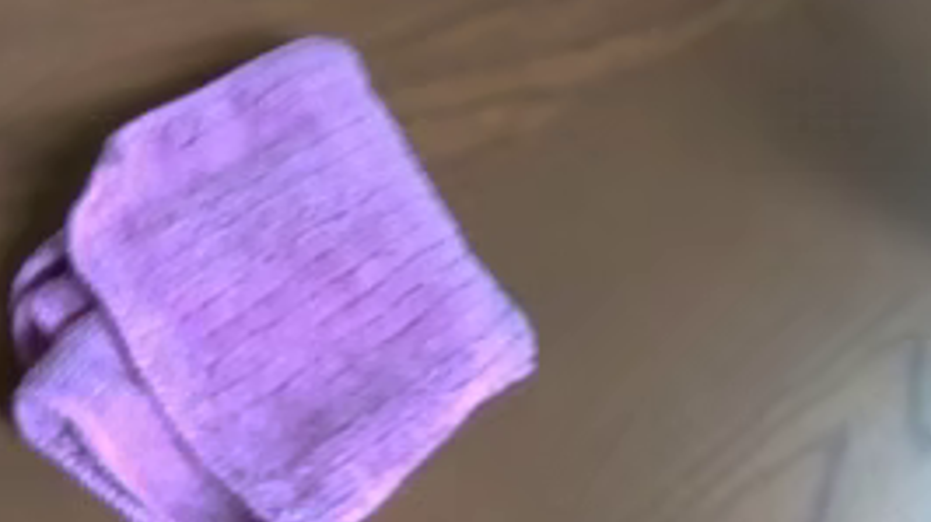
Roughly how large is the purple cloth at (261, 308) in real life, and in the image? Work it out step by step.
True size ~ 13.2 cm
Opposite edges: (76, 476), (418, 166)
Size in the image = sqrt((418 - 76)**2 + (476 - 166)**2) = 462 px
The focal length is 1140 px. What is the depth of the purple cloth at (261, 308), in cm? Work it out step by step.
Distance from the camera = focal length * true size / size in the image = 1140 * 13.2 / 462 = 32.6 cm
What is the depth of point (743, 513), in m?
0.442
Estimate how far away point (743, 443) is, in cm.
45.8
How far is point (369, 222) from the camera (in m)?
0.332
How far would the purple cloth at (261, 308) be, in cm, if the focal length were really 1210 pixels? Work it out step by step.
Distance from the camera = focal length * true size / size in the image = 1210 * 13.2 / 462 = 34.6 cm
